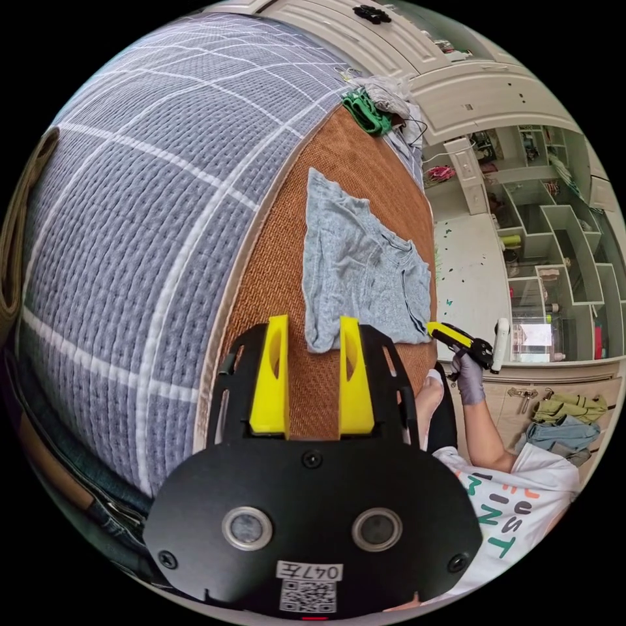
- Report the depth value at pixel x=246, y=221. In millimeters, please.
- Approx. 302mm.
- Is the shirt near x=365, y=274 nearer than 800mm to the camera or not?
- Yes.
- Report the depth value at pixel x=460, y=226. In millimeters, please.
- Approx. 2436mm.
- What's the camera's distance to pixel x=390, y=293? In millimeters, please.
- Approx. 635mm.
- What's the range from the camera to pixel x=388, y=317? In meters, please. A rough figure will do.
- Approx. 0.61m.
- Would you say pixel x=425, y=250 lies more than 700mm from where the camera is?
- Yes.
